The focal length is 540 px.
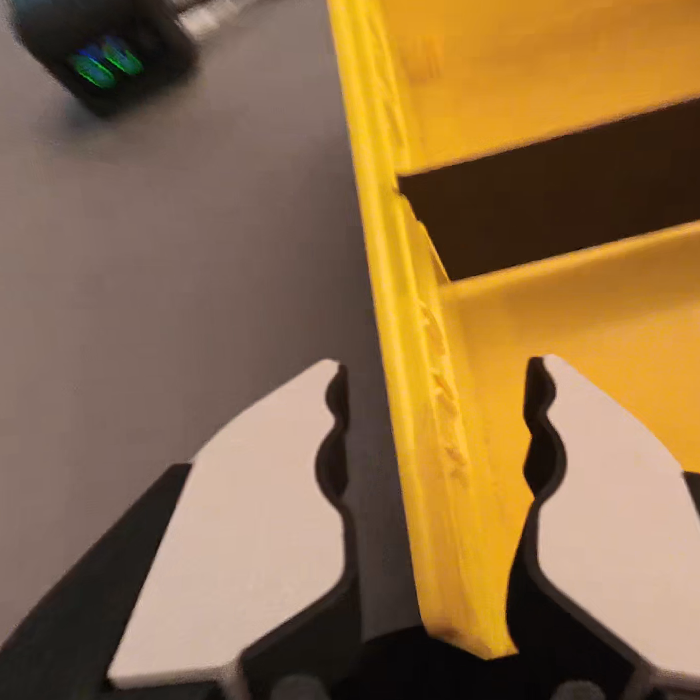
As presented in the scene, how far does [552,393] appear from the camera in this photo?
107 mm

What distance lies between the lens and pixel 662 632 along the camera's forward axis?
0.057 meters

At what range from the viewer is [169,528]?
83 millimetres

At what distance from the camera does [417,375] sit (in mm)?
143

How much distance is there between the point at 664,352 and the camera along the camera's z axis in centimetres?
20.7

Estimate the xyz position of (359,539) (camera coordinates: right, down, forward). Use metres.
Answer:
(0.006, 0.082, 0.225)

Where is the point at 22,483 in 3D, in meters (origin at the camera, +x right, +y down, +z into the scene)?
(-0.159, 0.071, 0.299)

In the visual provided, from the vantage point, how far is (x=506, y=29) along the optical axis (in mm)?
278

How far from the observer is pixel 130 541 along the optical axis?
0.082m

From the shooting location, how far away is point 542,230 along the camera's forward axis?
0.210 metres

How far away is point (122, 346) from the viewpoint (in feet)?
1.016
